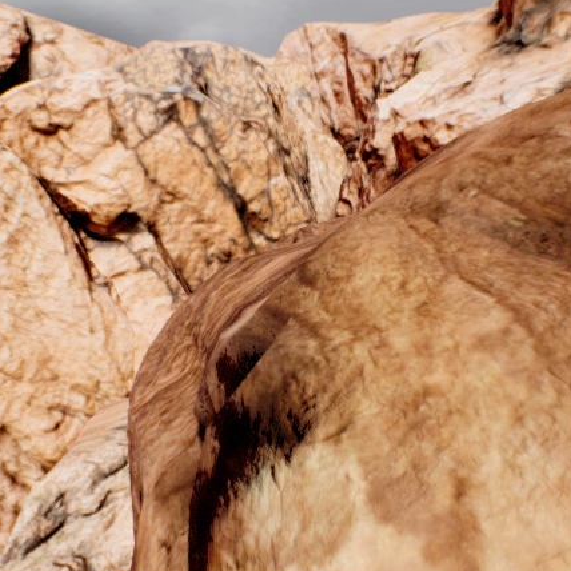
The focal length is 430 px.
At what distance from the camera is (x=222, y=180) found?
2978cm

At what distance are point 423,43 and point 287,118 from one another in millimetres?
12695

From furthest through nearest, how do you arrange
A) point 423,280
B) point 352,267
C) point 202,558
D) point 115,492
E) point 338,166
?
1. point 338,166
2. point 115,492
3. point 352,267
4. point 423,280
5. point 202,558

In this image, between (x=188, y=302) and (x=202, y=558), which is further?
(x=188, y=302)

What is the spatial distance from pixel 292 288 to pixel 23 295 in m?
22.0

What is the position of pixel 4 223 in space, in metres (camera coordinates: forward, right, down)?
(22.22, -14.31, -3.18)

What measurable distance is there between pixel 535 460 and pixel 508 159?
3514 millimetres

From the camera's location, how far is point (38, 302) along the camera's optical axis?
22001 millimetres

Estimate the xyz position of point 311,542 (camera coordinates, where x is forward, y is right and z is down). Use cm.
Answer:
(169, 11, 102)

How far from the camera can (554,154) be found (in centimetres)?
399

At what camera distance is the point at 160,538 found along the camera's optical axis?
530cm

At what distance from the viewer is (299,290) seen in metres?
3.69

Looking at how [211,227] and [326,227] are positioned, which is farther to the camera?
[211,227]

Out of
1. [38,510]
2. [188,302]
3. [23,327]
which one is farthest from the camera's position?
[23,327]

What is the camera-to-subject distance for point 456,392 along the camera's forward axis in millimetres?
2020

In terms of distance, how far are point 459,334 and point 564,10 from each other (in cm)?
3595

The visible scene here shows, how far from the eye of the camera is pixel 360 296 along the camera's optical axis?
2.84m

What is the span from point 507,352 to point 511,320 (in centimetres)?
23

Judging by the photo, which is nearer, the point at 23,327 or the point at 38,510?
the point at 38,510

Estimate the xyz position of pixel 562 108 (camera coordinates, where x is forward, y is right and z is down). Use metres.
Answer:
(4.52, 2.99, -1.91)

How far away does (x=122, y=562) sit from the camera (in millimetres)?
16414

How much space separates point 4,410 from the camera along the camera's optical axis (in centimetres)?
1890

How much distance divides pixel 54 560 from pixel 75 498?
200cm
